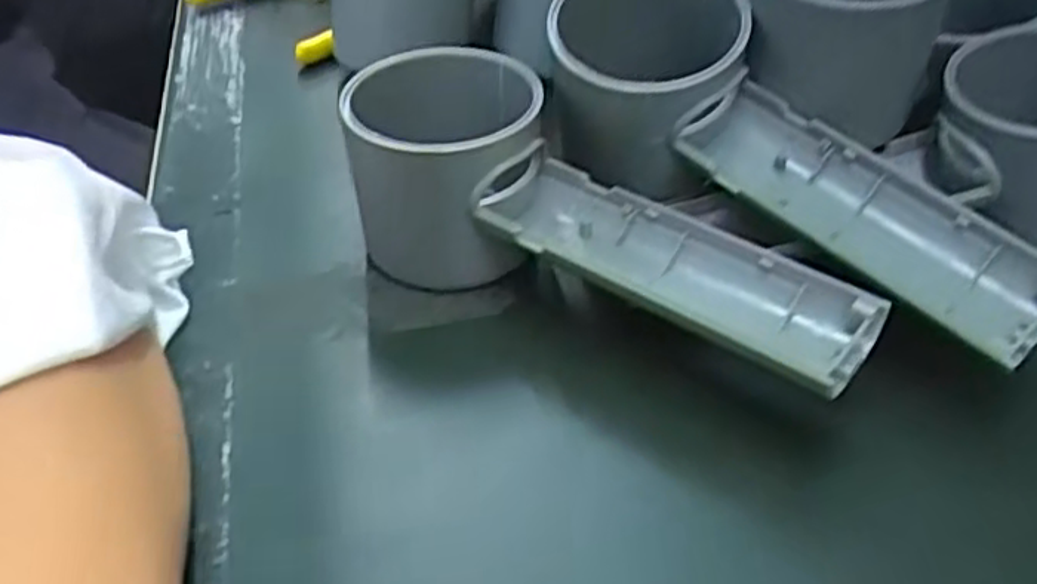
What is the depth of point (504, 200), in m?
0.225
